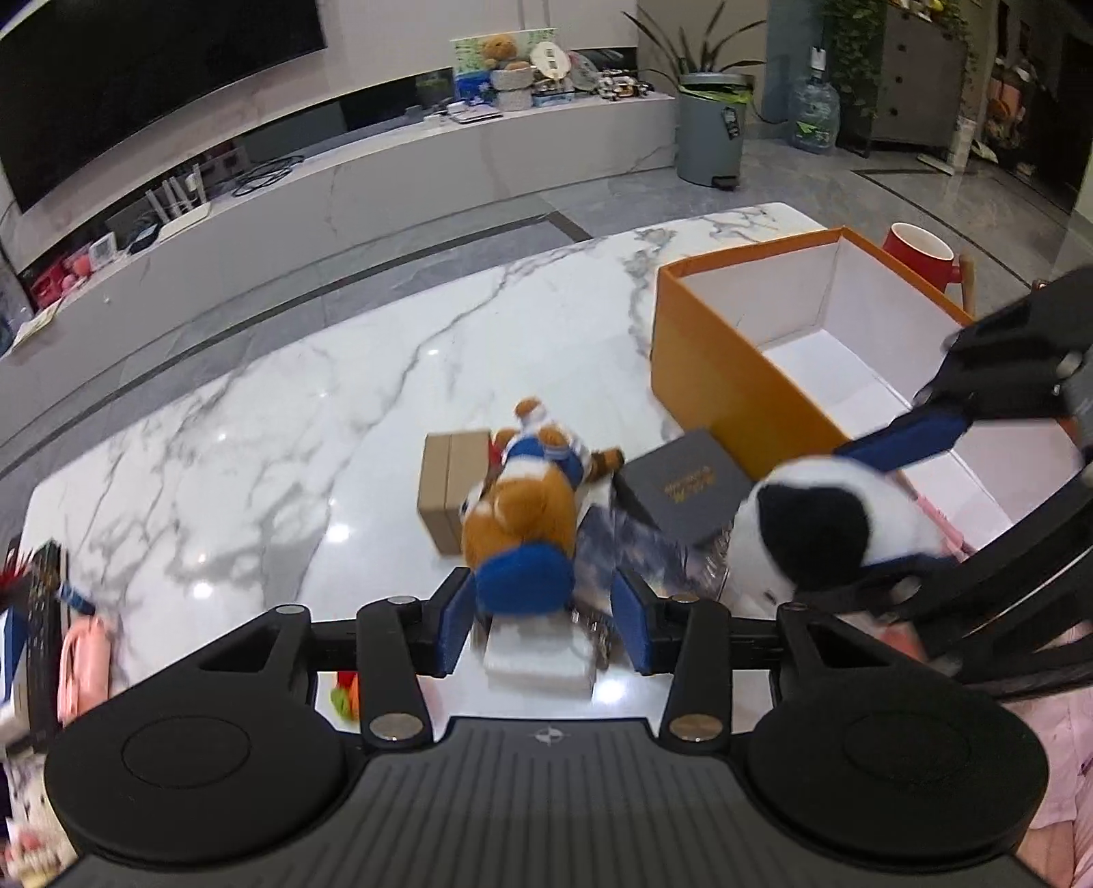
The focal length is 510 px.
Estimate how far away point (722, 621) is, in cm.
9.1
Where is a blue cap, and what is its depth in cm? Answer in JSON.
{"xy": [525, 582], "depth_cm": 21.1}
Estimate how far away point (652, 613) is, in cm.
10.4
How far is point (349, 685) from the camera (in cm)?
23.7
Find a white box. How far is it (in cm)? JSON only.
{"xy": [540, 660], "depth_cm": 24.7}
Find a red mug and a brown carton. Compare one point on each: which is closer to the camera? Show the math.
Red mug: pixel (919, 253), depth ≈ 38.5 cm
Brown carton: pixel (448, 489), depth ≈ 28.7 cm
Comparison: 28.7 < 38.5
Answer: brown carton
